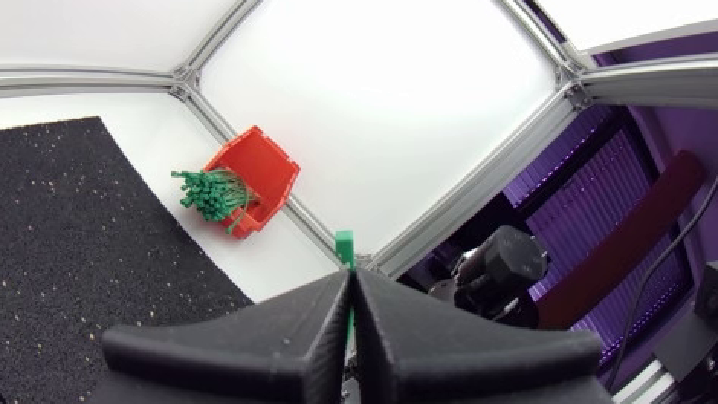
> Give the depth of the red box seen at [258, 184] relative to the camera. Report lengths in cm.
75.0 cm.
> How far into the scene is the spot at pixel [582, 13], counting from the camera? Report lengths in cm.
52.0 cm.
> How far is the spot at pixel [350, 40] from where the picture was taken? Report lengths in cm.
76.2 cm.
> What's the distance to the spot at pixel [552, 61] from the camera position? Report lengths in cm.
71.7 cm.
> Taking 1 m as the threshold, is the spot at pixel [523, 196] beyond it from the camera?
Yes.
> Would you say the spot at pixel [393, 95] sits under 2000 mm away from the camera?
Yes.
